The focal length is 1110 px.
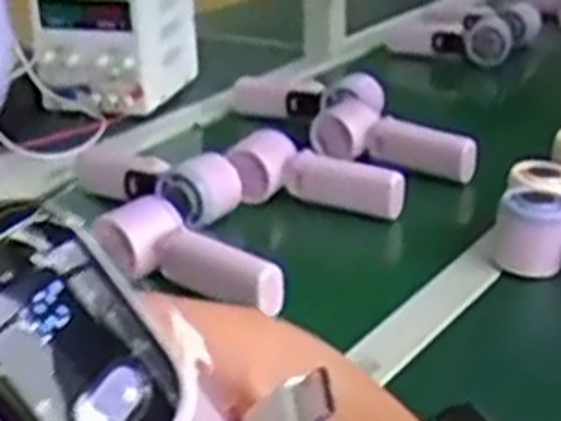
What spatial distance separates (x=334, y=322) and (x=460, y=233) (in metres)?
0.15

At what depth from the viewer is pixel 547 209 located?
2.829ft

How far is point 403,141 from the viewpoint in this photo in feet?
3.59

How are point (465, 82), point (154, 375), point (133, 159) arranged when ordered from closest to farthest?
point (154, 375) < point (133, 159) < point (465, 82)

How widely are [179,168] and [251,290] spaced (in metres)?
0.20

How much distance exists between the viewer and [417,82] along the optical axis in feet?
5.23

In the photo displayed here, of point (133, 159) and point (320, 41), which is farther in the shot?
point (320, 41)

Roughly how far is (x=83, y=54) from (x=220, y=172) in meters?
0.35

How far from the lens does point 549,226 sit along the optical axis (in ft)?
2.81

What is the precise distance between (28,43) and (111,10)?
4.47 inches

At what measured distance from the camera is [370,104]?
118.7cm

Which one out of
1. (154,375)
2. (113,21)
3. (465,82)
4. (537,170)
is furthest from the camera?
(465,82)

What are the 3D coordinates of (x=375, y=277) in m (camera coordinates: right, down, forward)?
(0.090, 0.064, 1.042)

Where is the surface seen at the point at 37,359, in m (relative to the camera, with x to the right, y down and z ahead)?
(-0.033, 0.020, 0.152)

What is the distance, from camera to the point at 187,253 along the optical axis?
82.5cm

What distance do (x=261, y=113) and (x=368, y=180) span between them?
34.6 centimetres

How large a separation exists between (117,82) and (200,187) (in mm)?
344

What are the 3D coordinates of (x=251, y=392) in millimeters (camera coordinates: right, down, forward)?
(-5, 31, 188)

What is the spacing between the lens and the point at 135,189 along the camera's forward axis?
1014 mm

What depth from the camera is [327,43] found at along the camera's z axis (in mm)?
1615

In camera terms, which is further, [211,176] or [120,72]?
[120,72]

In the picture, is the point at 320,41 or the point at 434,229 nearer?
the point at 434,229

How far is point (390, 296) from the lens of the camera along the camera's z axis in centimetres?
105.0
